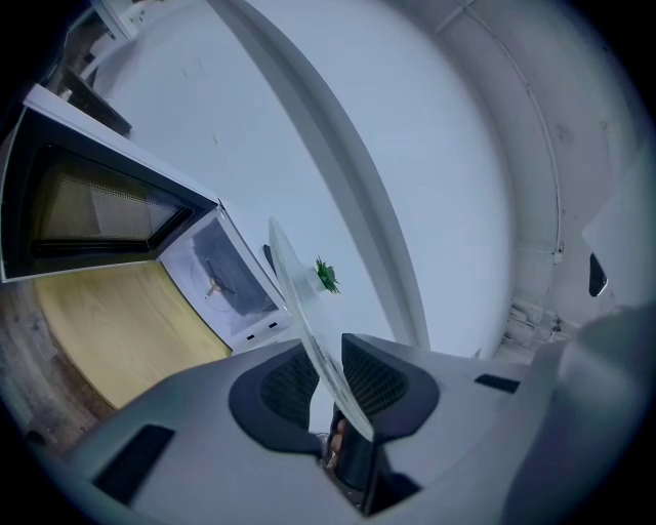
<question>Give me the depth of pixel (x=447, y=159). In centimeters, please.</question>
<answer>It's about 56.1 centimeters away.</answer>
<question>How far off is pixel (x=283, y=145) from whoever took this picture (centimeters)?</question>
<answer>Roughly 56.1 centimeters.</answer>
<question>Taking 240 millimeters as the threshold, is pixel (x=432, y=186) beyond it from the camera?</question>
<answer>yes</answer>
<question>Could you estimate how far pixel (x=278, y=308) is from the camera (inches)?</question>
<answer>15.2 inches.</answer>
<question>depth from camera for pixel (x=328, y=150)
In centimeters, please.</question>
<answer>The depth is 60.1 centimeters.</answer>
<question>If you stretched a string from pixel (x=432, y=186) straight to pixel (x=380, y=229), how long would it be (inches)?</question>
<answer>It's about 12.2 inches.</answer>
